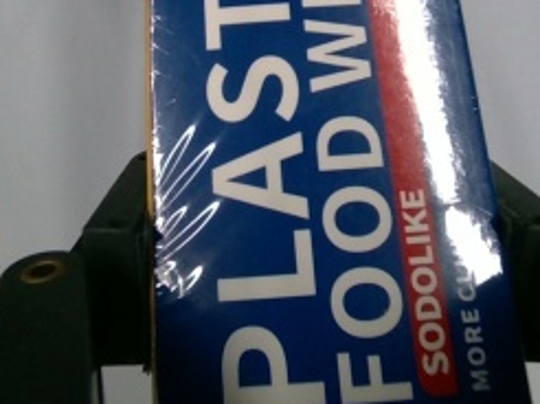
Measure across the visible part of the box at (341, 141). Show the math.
True size ≈ 5.4 cm
Opposite edges: (152, 143), (483, 140)
Size in pixels = √((483 − 152)² + (143 − 140)²) = 331 px
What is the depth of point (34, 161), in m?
0.253
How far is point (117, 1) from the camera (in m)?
0.267
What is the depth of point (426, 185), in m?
0.075
